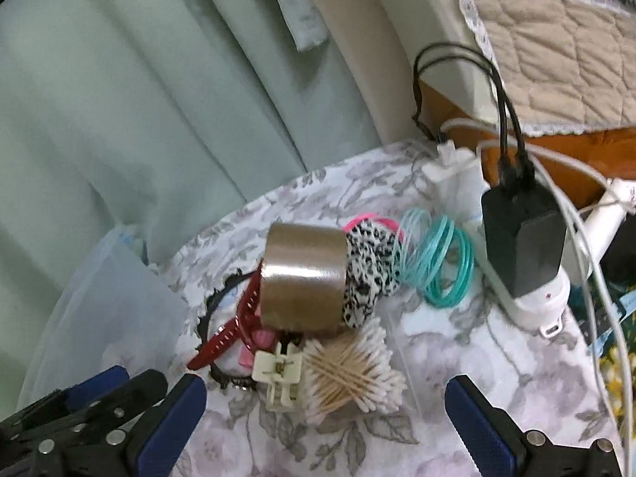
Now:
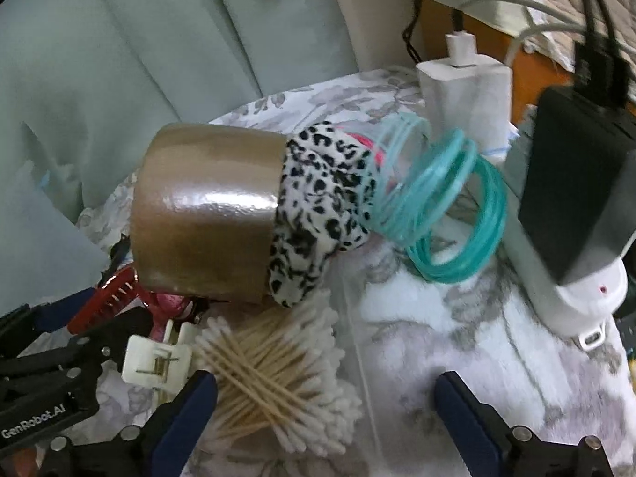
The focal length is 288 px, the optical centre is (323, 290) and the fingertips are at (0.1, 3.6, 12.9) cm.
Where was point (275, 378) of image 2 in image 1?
[354, 369]
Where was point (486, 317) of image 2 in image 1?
[476, 325]
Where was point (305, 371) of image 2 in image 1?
[371, 363]
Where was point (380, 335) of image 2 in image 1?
[413, 342]
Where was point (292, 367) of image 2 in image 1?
[364, 362]
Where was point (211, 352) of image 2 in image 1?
[310, 360]
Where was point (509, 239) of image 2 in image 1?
[487, 274]
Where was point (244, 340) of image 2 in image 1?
[331, 351]
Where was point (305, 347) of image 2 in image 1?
[370, 350]
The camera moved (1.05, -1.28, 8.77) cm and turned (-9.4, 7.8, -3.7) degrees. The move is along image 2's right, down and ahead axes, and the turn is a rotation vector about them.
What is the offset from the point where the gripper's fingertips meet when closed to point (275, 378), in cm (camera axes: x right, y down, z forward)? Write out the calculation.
In image 1: (354, 369)
Lens distortion: small
With the camera's turn undone = (354, 369) rotated by (9.4, -7.8, 3.7) degrees = (311, 320)
Parallax in y = 320 - 378 = -58 px
Pixels from centre = 320 - 290 = 30 px
Depth = (focal length * move down - pixels from centre * move ahead) / parallax = (288 * (-1.28) - 30 * 8.77) / (-58) = (-368.64 - 263.1) / (-58) = -631.74 / (-58) = 10.9 cm
Right of the camera ≈ -1.9 cm
Down from the camera ≈ 3.5 cm
Offset = (right, down, depth) - fingertips = (-1.9, 3.5, 10.9) - (0.1, 3.6, 12.9) = (-2.0, -0.1, -2.0) cm
Between the fingers? maybe
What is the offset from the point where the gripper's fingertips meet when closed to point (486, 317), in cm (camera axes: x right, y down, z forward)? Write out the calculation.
In image 1: (476, 325)
Lens distortion: too large to triangulate
Depth ≈ 11.4 cm
Right of the camera ≈ 7.3 cm
Down from the camera ≈ 1.2 cm
Offset = (right, down, depth) - fingertips = (7.3, 1.2, 11.4) - (0.1, 3.6, 12.9) = (7.2, -2.4, -1.5) cm
Between the fingers? no
